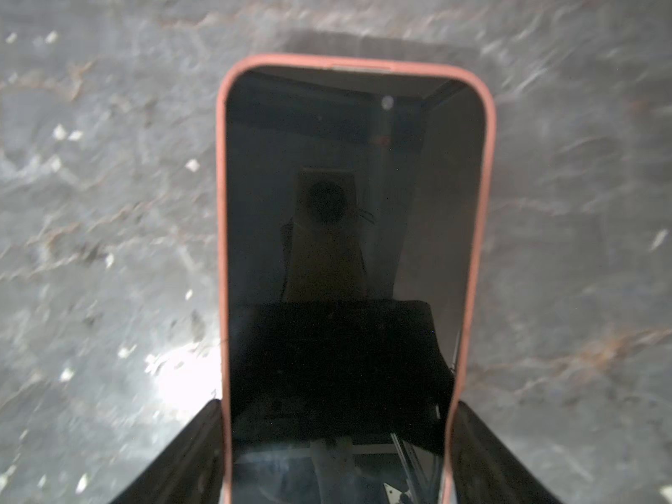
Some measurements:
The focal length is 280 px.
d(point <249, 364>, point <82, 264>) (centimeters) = 7.0
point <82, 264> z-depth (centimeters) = 10.2
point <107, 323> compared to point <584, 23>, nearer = point <584, 23>
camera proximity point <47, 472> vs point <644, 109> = point <644, 109>
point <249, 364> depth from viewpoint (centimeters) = 9.0
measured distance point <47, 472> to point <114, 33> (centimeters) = 15.8
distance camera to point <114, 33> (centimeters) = 9.0
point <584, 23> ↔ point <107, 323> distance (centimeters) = 17.8
